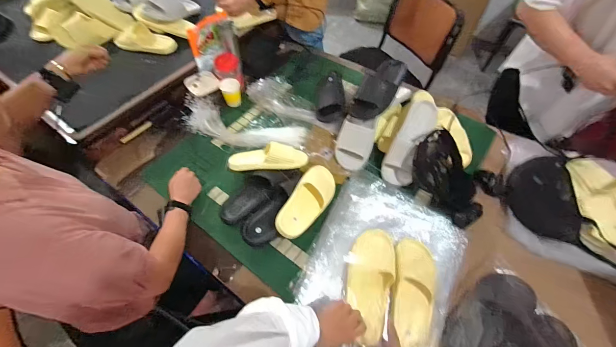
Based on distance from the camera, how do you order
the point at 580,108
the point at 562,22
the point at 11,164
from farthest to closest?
the point at 580,108
the point at 562,22
the point at 11,164

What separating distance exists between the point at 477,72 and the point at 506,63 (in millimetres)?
1156

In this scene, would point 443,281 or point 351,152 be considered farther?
point 351,152

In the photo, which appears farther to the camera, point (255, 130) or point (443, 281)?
point (255, 130)

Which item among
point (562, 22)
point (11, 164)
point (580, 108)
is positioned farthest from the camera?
point (580, 108)

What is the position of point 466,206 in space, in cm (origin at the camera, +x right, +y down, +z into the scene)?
(43.0, 8.9, 77.2)

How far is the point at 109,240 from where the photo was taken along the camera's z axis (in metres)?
0.560

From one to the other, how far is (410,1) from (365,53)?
0.989 ft

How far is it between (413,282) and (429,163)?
1.135 ft

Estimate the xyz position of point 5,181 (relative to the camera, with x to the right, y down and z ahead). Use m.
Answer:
(-0.514, 0.013, 0.483)

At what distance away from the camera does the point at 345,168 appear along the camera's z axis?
0.874 metres

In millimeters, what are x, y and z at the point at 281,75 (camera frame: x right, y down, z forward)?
(-104, -389, 1126)

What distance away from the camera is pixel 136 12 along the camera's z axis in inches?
41.17

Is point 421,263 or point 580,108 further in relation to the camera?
point 580,108

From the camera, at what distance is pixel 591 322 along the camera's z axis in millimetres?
653

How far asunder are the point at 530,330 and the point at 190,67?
1222 millimetres

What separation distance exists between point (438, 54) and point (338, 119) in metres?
0.661

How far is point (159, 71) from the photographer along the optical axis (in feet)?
3.560

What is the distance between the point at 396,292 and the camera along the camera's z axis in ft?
2.141

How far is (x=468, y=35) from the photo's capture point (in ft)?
6.256

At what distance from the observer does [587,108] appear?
802 mm

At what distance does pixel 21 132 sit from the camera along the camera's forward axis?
0.748 m

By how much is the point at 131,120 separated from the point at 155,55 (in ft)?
0.959
